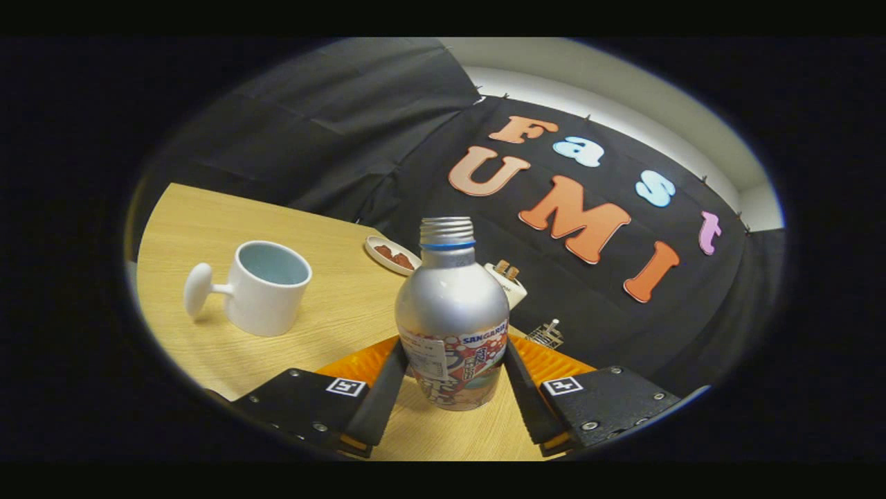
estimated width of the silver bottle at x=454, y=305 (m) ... 0.06
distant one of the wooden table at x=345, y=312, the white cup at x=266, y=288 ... wooden table
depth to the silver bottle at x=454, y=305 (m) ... 0.10
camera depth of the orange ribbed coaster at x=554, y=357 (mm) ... 100
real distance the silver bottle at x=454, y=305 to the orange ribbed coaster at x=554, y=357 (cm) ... 6
